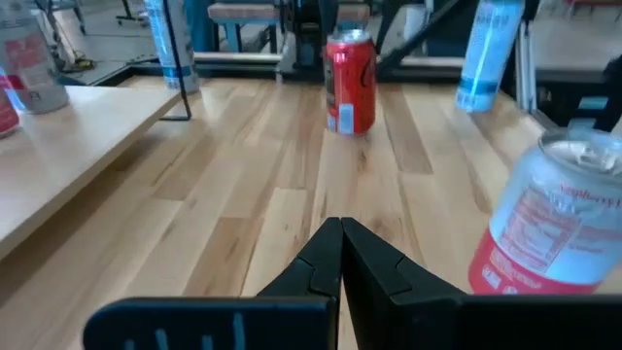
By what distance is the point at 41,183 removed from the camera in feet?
0.885

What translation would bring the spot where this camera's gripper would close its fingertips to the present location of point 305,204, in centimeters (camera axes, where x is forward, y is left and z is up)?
(20.8, 1.8, -0.7)

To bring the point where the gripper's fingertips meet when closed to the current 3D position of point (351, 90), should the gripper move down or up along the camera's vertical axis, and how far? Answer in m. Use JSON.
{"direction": "up", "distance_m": 0.129}

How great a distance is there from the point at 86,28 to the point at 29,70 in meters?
5.164

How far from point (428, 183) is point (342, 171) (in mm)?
96

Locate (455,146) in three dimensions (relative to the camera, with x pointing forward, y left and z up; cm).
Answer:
(41.5, -18.8, 4.2)

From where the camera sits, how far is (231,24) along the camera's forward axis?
1630 mm

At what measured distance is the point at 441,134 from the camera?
1.445 feet

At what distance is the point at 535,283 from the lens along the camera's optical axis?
18.3cm

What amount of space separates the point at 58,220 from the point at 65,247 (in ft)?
0.143

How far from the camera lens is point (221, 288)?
0.782 ft

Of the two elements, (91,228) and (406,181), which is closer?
(91,228)

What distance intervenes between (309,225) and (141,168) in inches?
8.68

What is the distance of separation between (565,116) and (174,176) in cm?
69.9

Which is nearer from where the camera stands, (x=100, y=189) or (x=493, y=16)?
(x=100, y=189)

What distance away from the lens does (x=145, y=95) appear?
43.2 cm

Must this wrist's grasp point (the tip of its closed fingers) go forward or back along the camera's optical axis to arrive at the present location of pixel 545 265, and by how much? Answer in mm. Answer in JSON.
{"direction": "forward", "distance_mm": 65}

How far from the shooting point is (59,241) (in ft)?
0.904

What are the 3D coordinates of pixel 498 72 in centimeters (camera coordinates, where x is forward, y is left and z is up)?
(46.2, -27.4, 15.7)

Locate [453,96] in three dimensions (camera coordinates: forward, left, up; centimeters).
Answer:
(55.7, -24.9, 14.5)

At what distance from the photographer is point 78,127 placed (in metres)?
0.354

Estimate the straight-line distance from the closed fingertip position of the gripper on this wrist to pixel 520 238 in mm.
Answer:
132

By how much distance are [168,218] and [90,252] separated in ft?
0.219

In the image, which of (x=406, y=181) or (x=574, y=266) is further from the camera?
(x=406, y=181)

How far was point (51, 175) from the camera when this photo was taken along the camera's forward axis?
0.279 metres

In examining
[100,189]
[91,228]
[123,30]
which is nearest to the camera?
[91,228]

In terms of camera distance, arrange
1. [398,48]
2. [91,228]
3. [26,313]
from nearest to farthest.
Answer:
1. [26,313]
2. [91,228]
3. [398,48]
